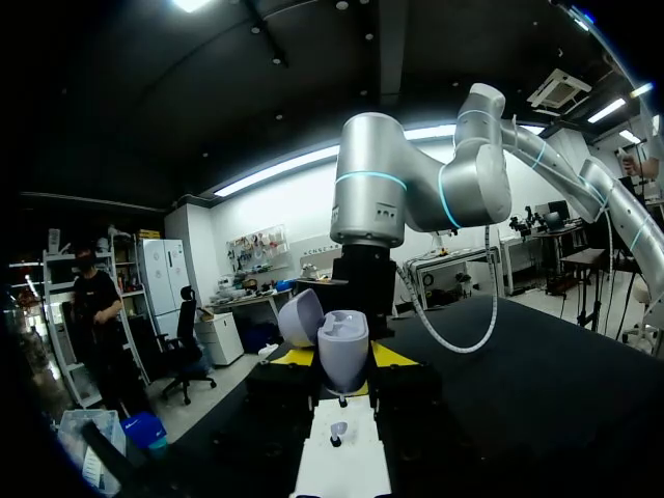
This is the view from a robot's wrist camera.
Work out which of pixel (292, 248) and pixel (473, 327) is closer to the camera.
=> pixel (473, 327)
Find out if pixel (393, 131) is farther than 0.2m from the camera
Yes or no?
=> yes
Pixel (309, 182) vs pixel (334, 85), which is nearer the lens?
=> pixel (334, 85)
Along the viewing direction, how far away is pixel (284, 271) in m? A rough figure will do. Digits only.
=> 3.3
